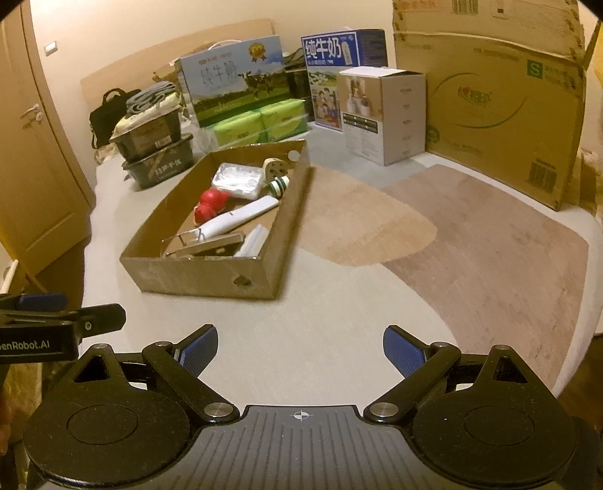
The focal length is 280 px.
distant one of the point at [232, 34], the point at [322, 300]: The point at [232, 34].
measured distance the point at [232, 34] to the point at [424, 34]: 1581 millimetres.
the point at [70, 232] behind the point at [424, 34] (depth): 1070 millimetres.
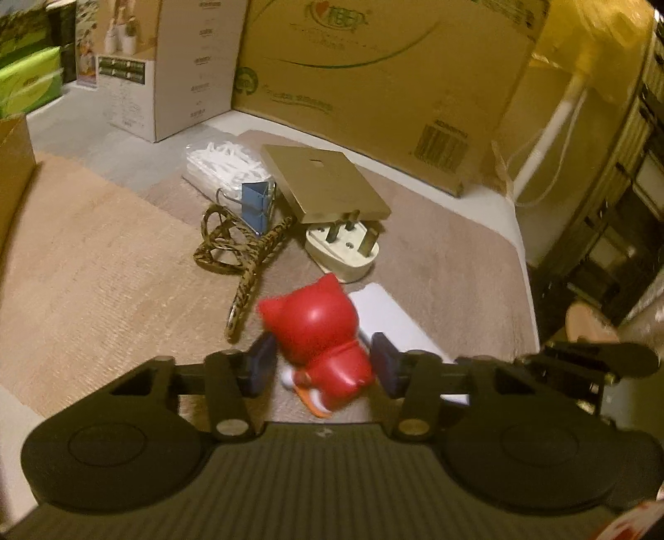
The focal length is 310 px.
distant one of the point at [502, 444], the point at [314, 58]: The point at [314, 58].
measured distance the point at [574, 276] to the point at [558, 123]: 480 millimetres.
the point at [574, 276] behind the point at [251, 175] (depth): 509 millimetres.
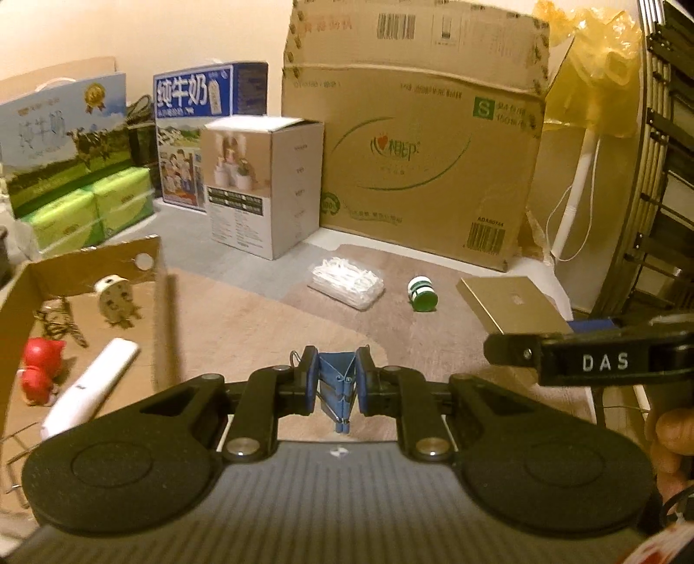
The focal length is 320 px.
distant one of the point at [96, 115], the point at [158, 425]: The point at [96, 115].
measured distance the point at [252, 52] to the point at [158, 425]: 1331 millimetres.
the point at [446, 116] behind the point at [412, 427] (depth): 318 millimetres.
